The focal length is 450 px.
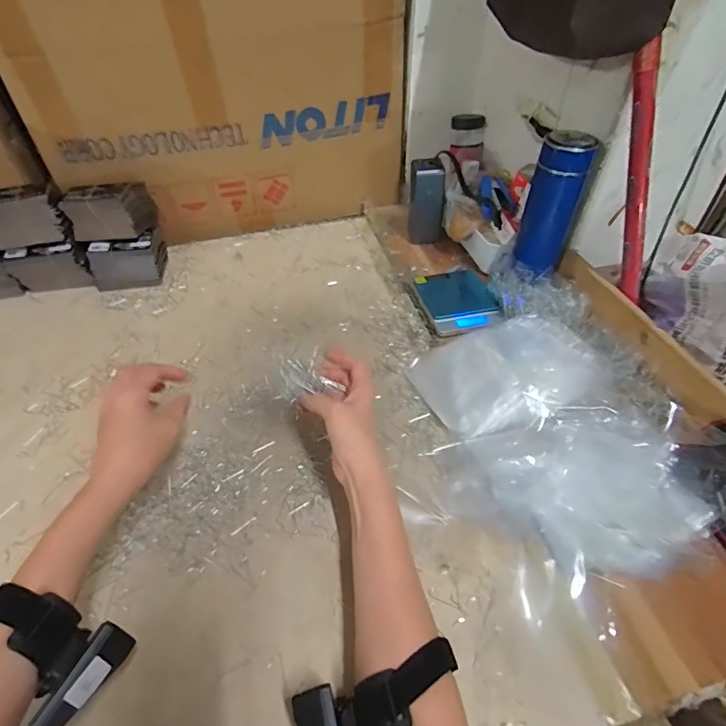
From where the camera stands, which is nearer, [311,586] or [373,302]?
[311,586]

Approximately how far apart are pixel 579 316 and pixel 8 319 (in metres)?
0.81

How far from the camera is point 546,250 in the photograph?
0.62m

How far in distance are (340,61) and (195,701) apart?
79.2 centimetres

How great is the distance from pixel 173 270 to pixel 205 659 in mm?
570

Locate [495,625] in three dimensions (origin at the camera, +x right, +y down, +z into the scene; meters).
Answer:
(0.113, 0.224, 0.387)

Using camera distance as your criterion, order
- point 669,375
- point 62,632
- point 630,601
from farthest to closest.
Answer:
point 669,375
point 630,601
point 62,632

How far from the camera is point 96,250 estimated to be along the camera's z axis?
2.210ft

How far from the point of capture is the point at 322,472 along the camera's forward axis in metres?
0.48

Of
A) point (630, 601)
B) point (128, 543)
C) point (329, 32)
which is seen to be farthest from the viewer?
point (329, 32)

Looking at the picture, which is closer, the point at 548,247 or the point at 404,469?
the point at 404,469

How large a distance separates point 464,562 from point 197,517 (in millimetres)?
262

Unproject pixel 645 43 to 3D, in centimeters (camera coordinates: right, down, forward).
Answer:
(27.5, -31.0, 45.1)

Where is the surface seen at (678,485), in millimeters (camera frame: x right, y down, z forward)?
(307, 119, 446)

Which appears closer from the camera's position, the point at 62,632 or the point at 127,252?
the point at 62,632

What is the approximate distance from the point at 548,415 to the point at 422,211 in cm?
40.6

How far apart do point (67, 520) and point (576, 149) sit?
2.043 ft

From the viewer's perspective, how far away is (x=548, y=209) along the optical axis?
1.923 feet

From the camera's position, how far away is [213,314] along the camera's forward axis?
2.189 feet

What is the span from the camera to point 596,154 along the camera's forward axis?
53.9cm

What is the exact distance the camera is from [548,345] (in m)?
0.54

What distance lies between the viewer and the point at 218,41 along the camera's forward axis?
0.60 m

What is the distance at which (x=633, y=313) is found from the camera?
547 mm
